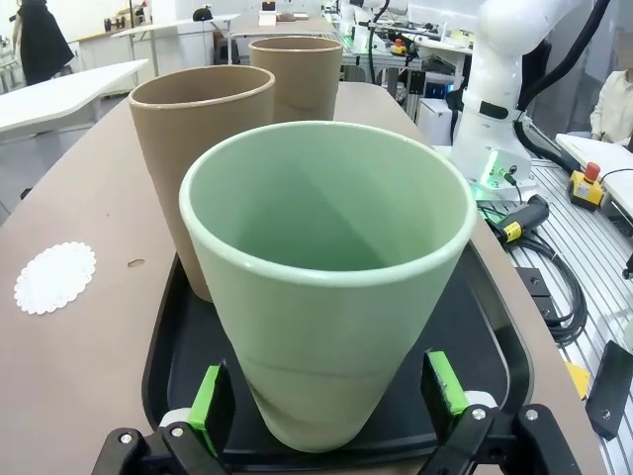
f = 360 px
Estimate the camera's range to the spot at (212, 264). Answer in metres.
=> 0.084 metres
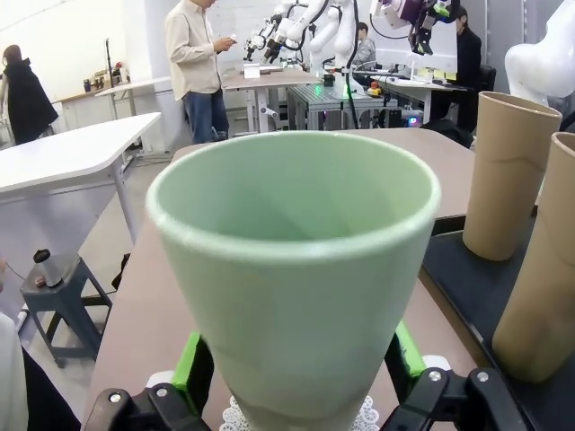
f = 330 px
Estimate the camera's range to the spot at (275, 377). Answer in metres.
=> 0.083 metres
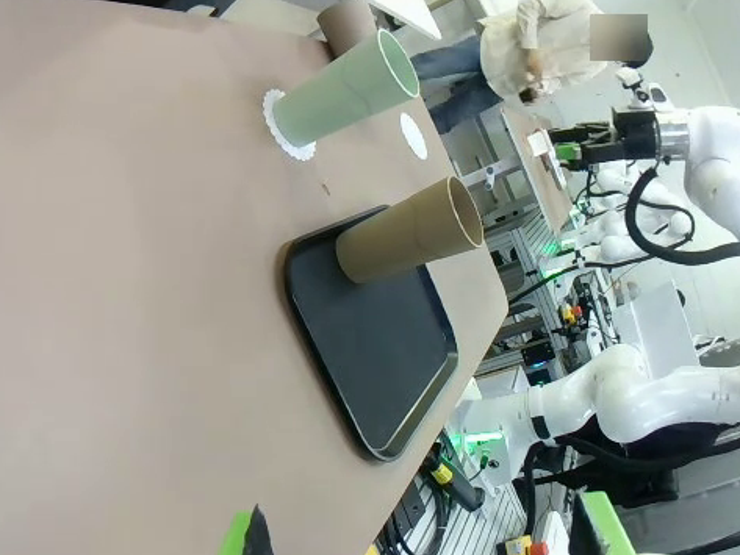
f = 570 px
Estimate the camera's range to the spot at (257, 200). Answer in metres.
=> 0.573 metres
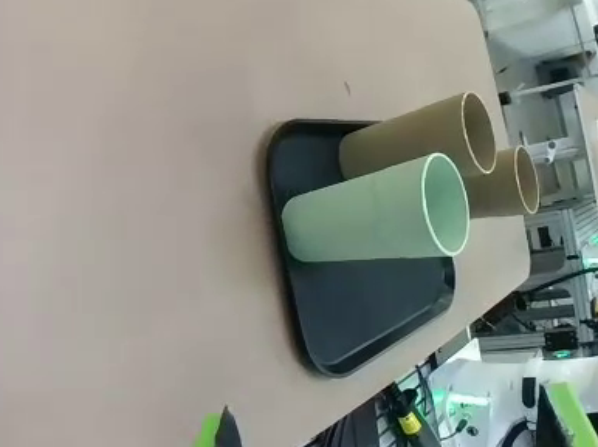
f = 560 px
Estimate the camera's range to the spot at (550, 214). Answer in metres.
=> 2.237 metres
